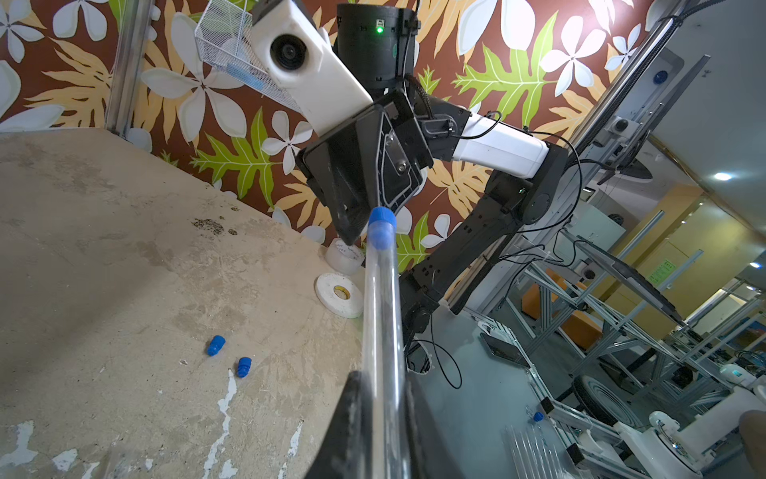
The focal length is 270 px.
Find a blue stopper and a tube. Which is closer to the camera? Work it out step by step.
Blue stopper: at (219, 341), depth ≈ 35.9 cm
Tube: at (384, 463), depth ≈ 5.9 cm
Depths: 5.9 < 35.9
Answer: tube
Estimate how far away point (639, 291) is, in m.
0.553
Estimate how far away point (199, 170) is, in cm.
73.6
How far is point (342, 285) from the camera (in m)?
0.624
